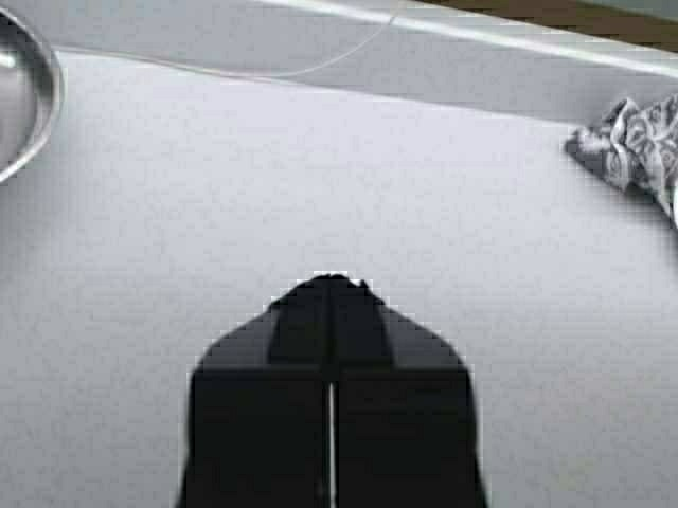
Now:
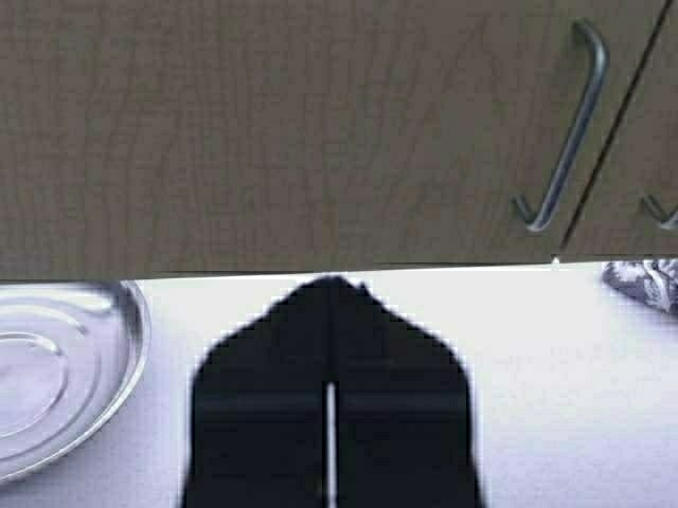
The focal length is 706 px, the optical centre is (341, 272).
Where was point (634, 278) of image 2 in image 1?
[597, 151]
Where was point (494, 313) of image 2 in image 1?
[446, 159]
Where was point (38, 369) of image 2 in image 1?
out of view
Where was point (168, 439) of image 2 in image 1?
[68, 219]
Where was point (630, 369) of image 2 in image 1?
[572, 241]
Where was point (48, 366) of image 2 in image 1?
out of view
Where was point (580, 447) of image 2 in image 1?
[506, 306]
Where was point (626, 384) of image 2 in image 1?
[565, 255]
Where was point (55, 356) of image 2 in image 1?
out of view
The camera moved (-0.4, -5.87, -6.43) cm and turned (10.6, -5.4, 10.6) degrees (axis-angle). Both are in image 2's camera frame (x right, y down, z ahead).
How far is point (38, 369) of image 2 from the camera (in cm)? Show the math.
Match in image 1: out of view, so can't triangulate
Depth: about 76.1 cm
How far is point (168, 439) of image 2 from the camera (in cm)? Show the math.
Match in image 1: (68, 219)
Lens distortion: small
Without the rotation = (68, 219) rotated by (-10.6, 5.4, -10.6) degrees = (147, 393)
Shift in y = 393 - 439 = -46 px
Pixels from centre = 393 - 272 = 121 px
Depth = (focal length * move down - pixels from centre * move ahead) / shift = (706 * (-5.87) - 121 * (-6.43)) / (-46) = (-4144.22 - (-778.03)) / (-46) = -3366.19 / (-46) = 73.2 cm
